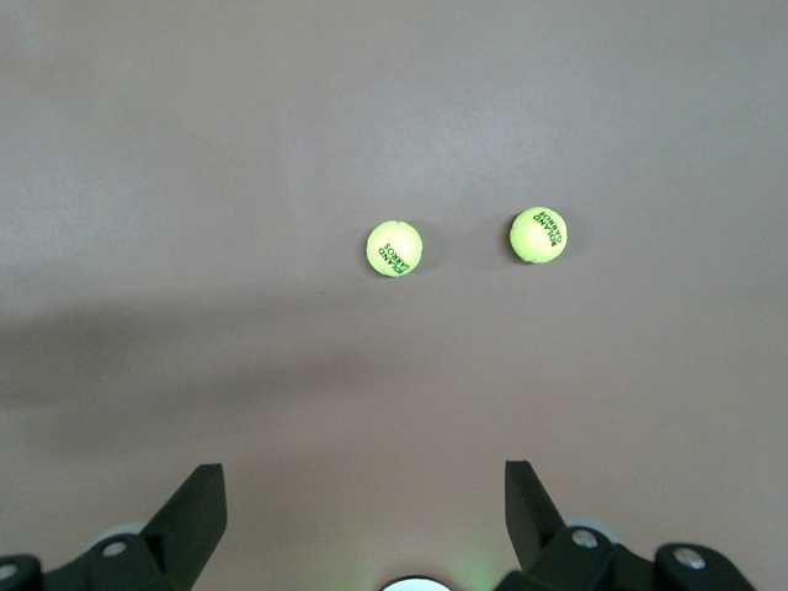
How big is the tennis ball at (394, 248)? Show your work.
Actual size ≈ 6.6 cm
Edges: (394, 221), (394, 276)
Size in the image = 276 − 221 = 55 px
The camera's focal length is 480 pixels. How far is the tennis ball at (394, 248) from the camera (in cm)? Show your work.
Distance from the camera = focal length × actual size / size in the image = 480 × 6.6 / 55 = 57.6 cm
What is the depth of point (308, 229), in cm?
61.9
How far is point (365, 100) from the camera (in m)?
0.59
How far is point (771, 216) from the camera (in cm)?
62.0
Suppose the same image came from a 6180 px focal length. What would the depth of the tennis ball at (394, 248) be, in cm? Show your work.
Distance from the camera = focal length × actual size / size in the image = 6180 × 6.6 / 55 = 741.6 cm
